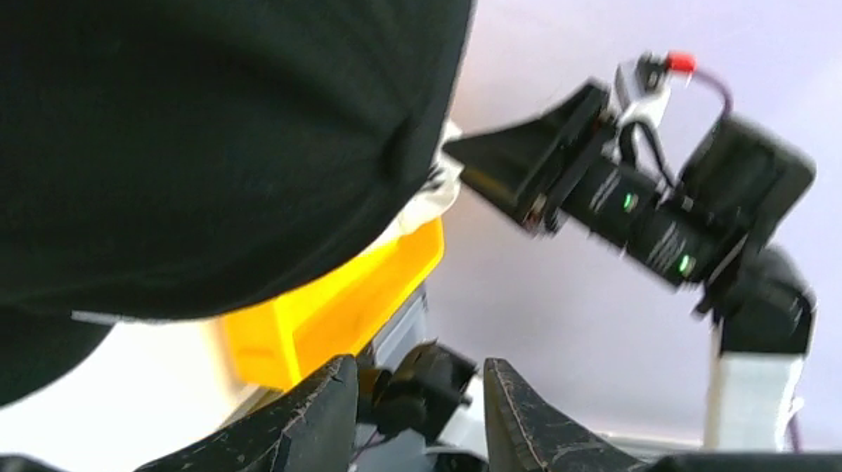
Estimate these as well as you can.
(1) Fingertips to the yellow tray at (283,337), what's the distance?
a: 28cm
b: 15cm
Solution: a: 28cm
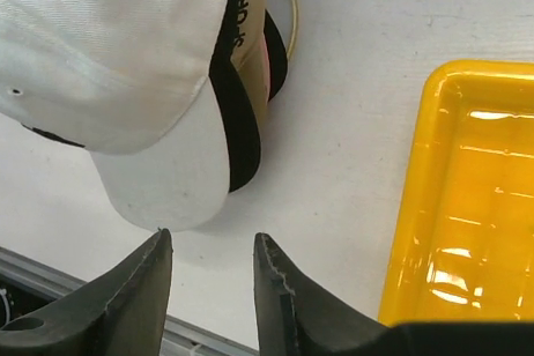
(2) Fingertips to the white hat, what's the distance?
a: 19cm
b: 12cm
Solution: b: 12cm
